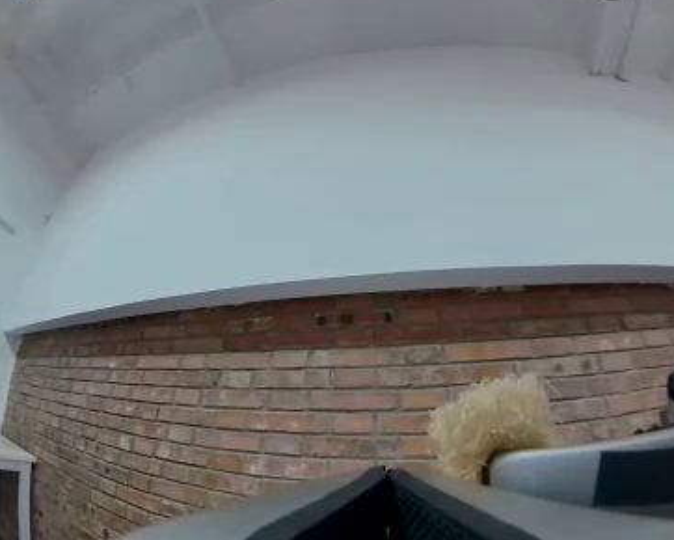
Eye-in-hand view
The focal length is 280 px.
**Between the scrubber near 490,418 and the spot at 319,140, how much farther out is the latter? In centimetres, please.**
~101.4 cm

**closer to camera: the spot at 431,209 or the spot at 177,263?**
the spot at 431,209

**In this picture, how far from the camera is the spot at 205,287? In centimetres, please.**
~83.3 cm

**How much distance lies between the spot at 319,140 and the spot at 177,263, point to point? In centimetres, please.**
~68.8 cm

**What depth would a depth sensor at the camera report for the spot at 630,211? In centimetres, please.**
~60.5 cm

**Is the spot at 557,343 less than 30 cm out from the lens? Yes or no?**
no

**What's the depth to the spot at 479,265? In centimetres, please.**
~63.2 cm

